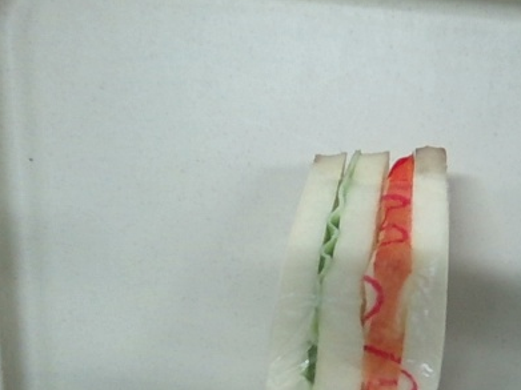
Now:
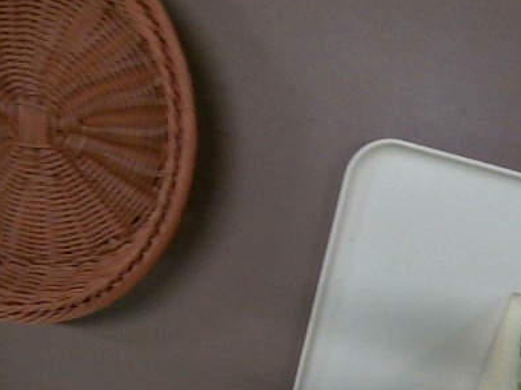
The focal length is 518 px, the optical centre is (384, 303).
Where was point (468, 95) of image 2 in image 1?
out of view
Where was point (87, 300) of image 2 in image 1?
out of view
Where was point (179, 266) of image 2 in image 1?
out of view
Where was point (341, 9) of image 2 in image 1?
out of view
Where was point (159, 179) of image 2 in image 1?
out of view
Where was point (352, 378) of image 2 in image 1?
out of view
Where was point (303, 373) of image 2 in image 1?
out of view
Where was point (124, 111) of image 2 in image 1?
out of view
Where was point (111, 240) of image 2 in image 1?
out of view
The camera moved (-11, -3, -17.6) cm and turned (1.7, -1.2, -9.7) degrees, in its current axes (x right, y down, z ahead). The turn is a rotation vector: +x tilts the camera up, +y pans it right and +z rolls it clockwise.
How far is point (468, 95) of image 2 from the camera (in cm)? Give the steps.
Match in image 1: out of view, so can't triangulate
Depth by eye ≈ 37.2 cm
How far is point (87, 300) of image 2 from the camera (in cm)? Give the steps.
Match in image 1: out of view, so can't triangulate
Depth by eye ≈ 38.2 cm
